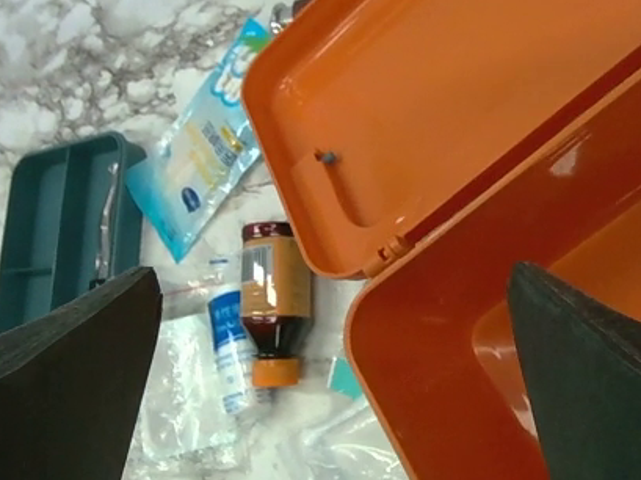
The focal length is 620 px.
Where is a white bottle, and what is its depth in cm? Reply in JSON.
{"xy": [246, 402], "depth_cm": 38.2}
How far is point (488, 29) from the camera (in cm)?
28.6
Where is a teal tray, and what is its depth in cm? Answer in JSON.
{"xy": [58, 192], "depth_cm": 56.8}
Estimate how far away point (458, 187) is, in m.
0.236
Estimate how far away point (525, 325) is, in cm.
13.1
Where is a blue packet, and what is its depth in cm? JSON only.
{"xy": [201, 159], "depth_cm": 46.2}
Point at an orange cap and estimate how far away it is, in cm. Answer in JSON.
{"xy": [270, 372], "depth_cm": 36.9}
